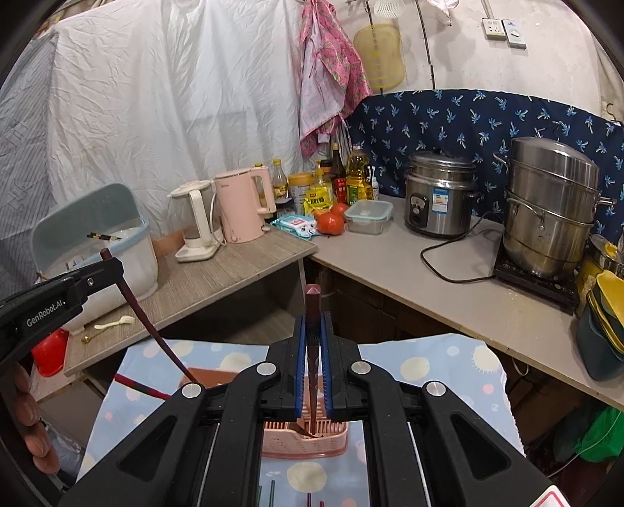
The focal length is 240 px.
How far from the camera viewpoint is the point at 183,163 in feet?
2.272

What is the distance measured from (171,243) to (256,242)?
333mm

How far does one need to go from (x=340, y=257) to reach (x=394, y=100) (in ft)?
2.508

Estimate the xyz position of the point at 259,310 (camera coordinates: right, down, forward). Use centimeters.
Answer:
(-23.2, 20.2, 99.5)

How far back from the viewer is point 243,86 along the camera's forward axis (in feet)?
2.441

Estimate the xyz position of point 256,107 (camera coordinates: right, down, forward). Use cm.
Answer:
(-23.1, -62.8, 81.3)

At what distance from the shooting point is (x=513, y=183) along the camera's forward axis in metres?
0.417

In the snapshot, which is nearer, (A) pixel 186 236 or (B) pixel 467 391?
(B) pixel 467 391

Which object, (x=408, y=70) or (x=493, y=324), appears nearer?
(x=493, y=324)

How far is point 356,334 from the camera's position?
0.916 m

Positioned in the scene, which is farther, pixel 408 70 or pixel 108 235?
pixel 408 70

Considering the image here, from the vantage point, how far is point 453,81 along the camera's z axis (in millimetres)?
674

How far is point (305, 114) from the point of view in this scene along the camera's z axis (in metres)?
0.937

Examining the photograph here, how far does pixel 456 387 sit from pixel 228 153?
98.5 centimetres

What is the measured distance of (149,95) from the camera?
50.2 centimetres

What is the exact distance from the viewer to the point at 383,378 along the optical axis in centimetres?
7.1

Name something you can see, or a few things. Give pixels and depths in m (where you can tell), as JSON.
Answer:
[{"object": "pink basket", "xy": [304, 441], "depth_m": 0.202}, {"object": "cream fork", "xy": [122, 320], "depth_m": 0.443}, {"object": "spotted cloth", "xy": [429, 363], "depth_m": 0.353}, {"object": "counter", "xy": [218, 269], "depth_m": 0.635}, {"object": "gold spoon", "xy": [88, 338]}]

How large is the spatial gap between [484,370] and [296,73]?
1213mm
